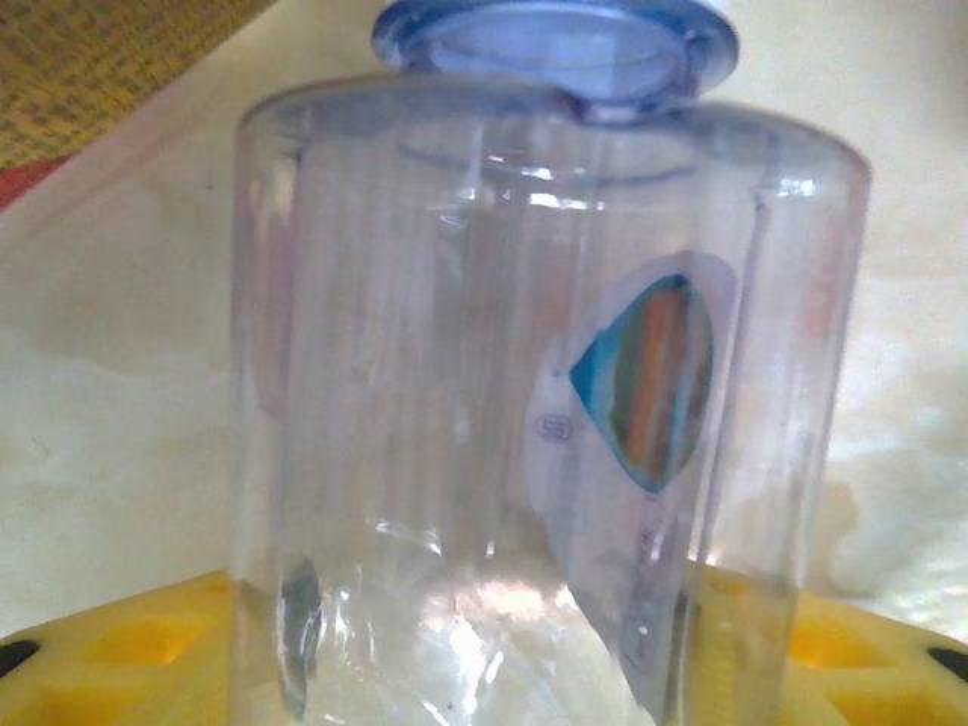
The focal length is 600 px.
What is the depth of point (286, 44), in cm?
8.5
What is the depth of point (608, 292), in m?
0.093
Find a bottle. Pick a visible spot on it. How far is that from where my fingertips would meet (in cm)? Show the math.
Where the fingertips would meet: pixel (479, 585), depth: about 9.4 cm
Bottle: pixel (542, 288), depth: about 9.3 cm
Ahead = object depth - fingertip depth = 9.3 - 9.4 = -0.1 cm
Right of the fingertips: about 1.0 cm
Down from the fingertips: about -4.7 cm
Distance = sqrt(ahead^2 + right^2 + down^2) = sqrt((-0.1)^2 + 1.0^2 + (-4.7)^2) = 4.8 cm
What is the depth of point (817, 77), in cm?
9.1
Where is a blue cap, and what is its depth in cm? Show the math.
Pixel: (607, 52)
Edges: (375, 52), (737, 52)
Span in pixels = 737 - 375 = 362 px
True span: about 5.4 cm
Distance = focal length * true span / span in pixels = 600 * 5.4 / 362 = 9.0 cm
